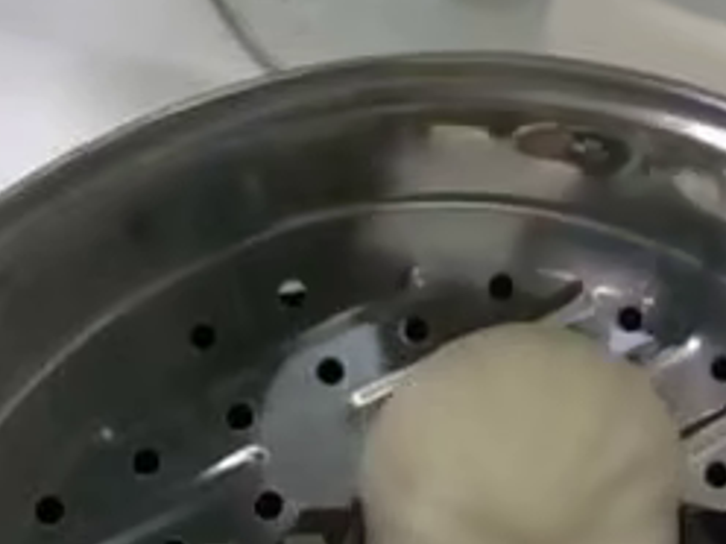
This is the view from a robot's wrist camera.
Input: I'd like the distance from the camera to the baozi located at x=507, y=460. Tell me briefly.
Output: Roughly 0.226m from the viewpoint.
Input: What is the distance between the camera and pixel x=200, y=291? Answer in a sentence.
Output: It's about 0.261m away.
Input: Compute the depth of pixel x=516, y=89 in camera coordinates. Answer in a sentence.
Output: It's about 0.244m away.
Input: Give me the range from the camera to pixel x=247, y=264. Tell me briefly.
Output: 0.261m, roughly.
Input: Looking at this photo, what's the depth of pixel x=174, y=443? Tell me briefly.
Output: About 0.260m.
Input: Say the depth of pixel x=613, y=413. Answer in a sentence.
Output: The depth is 0.227m.
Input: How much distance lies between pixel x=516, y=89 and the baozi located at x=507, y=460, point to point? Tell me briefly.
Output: Around 0.094m.
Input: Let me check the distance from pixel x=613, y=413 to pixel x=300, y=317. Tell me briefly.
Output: Around 0.087m.
